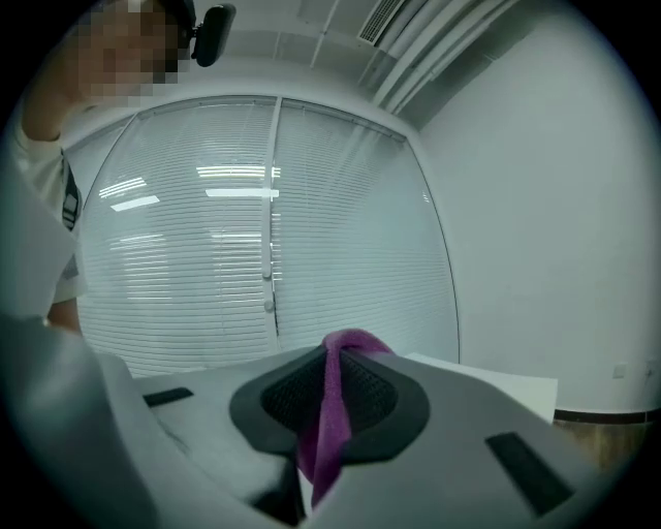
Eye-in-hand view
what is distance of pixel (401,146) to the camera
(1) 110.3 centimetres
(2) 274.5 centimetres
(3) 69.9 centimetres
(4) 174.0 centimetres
1
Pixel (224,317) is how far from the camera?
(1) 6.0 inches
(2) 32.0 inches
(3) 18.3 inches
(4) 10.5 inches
3
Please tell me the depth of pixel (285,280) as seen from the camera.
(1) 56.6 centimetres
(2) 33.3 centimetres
1
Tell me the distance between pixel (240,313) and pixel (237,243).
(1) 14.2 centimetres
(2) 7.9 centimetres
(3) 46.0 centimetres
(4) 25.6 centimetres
4
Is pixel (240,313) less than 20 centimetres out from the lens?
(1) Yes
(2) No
2
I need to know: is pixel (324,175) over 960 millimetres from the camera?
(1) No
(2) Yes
1
